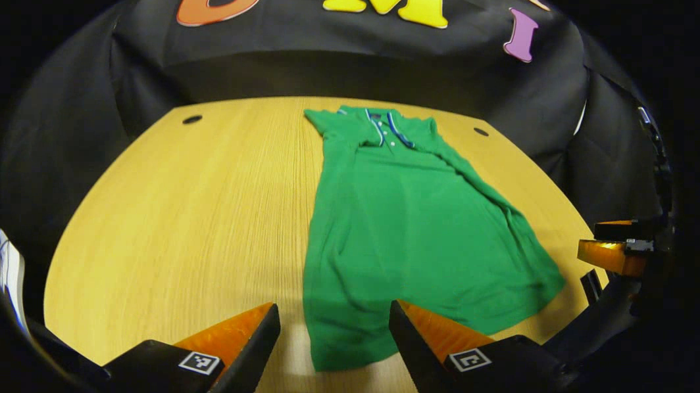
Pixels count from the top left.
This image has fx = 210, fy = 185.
- Distance, the wooden table located at (192, 225) to the green polo shirt located at (403, 238) (centimeters)? Format: JSON
- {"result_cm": 22.6}
- Is the wooden table located at (192, 225) or is the spot at pixel (217, 269) the farther one from the camera? Format: JSON
- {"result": "wooden table located at (192, 225)"}
- distance camera the green polo shirt located at (403, 238)
Give it in centimeters. Format: JSON
- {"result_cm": 20.9}
- Say the depth of the spot at pixel (352, 348). Give it in centimeters. Format: JSON
- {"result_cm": 12.3}
- please estimate depth for the spot at pixel (226, 173)
Give it in centimeters. Format: JSON
- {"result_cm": 24.1}
- Let me know how far beyond the spot at pixel (208, 291) the spot at pixel (462, 251) sits along the viewing direction. Give it in centimeters. Format: JSON
- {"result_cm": 6.8}
- The spot at pixel (430, 281) vs the spot at pixel (197, 165): is the first one farther from the camera? Format: JSON
- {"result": false}
